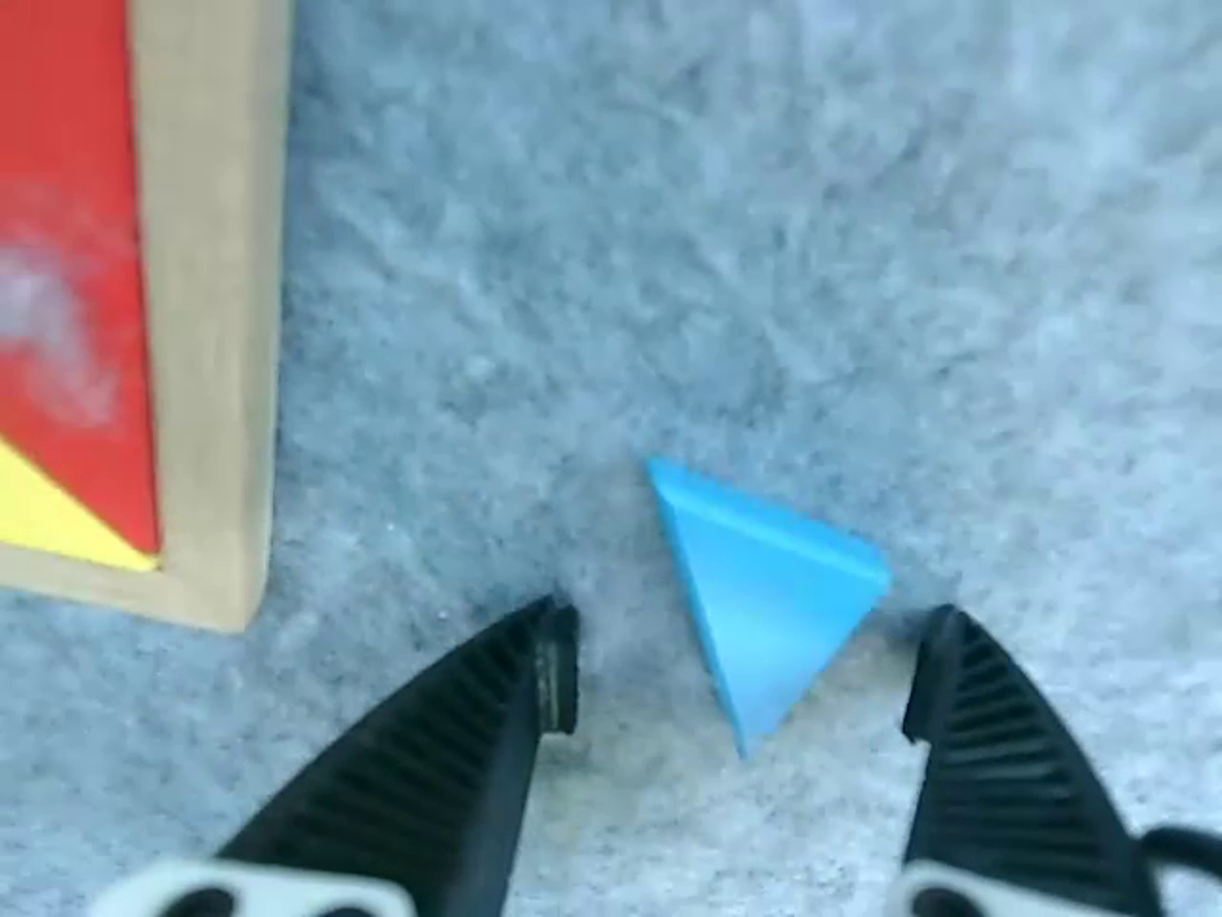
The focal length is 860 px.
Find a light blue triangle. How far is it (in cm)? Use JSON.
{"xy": [774, 583], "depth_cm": 10.7}
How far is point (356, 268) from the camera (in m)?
0.091
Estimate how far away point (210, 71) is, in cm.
7.1
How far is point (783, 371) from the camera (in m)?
0.095
